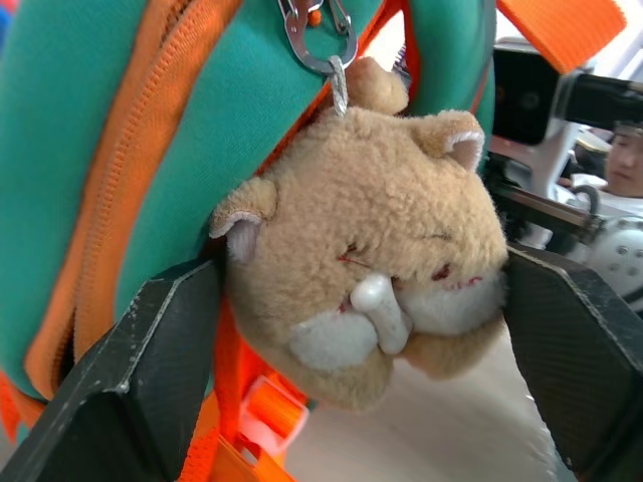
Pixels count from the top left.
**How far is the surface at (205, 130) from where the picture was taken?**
7.9 centimeters

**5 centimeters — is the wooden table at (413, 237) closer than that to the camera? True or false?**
I'd need a view that shows the wooden table, and this one doesn't.

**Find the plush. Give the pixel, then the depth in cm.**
(377, 251), 8.7 centimeters

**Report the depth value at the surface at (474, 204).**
8.8 centimeters

